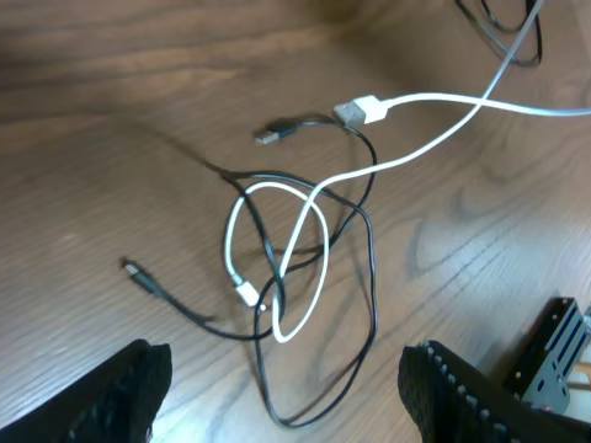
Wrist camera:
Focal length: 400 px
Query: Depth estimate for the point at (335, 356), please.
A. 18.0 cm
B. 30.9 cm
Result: B
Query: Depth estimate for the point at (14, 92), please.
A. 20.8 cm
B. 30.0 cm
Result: A
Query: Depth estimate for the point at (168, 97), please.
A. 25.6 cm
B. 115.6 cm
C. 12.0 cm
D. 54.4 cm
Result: A
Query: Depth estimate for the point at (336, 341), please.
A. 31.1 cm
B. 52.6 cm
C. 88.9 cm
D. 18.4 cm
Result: A
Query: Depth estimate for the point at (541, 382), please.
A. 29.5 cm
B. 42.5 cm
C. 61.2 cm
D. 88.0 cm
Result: B
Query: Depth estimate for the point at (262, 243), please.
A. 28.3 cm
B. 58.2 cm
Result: A
